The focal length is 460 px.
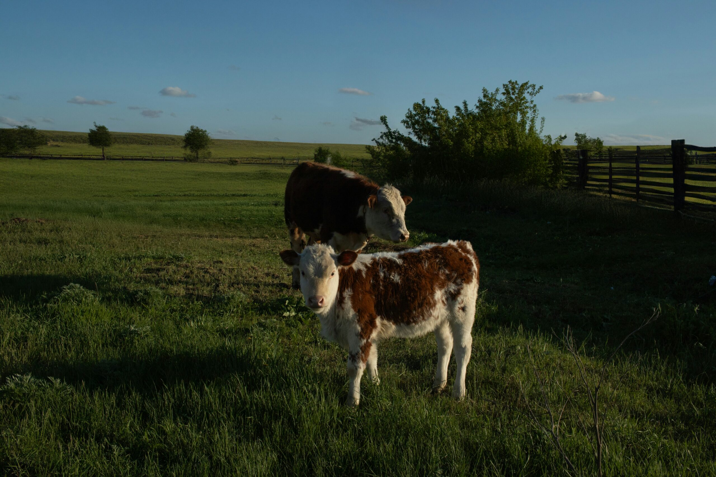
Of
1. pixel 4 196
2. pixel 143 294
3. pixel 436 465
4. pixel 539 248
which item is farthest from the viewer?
pixel 4 196

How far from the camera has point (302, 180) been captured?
9.05 m

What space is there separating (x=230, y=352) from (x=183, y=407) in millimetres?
975

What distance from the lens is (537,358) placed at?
536cm

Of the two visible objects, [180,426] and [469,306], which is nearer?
[180,426]

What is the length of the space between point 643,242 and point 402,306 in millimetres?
10555

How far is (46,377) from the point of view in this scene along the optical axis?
4367 mm

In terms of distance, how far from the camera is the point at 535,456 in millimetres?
3264

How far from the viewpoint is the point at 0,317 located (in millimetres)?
5680

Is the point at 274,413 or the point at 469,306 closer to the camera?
the point at 274,413

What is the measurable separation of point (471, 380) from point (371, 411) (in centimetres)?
144

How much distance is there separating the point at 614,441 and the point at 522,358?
197cm

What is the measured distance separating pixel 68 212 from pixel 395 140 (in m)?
16.9

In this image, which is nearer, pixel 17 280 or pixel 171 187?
pixel 17 280

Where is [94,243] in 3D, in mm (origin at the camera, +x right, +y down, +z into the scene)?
(-7060, 142, 12289)

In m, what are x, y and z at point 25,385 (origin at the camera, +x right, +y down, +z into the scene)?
(-2.87, 1.27, 3.96)

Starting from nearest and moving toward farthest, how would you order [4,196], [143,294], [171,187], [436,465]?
[436,465], [143,294], [4,196], [171,187]

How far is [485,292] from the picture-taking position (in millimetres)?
8438

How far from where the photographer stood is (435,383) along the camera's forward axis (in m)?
4.64

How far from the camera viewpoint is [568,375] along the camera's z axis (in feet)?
16.2

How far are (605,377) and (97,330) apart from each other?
5771 mm

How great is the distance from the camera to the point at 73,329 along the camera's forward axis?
555cm

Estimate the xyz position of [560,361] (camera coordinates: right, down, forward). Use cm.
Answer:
(230, 140, 523)
